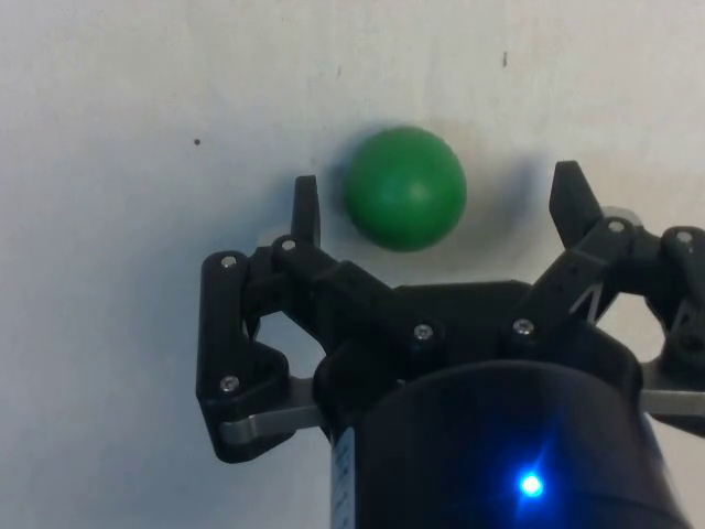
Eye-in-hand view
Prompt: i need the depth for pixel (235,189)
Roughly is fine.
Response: As far as I can tell, pixel (235,189) is 259 mm from the camera.

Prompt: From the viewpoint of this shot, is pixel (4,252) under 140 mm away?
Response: no

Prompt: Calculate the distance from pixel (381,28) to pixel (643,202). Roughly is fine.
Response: The straight-line distance between pixel (381,28) and pixel (643,202) is 128 mm.

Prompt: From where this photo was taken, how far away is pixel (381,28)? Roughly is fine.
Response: Relative to the camera, pixel (381,28) sits at a depth of 226 mm.

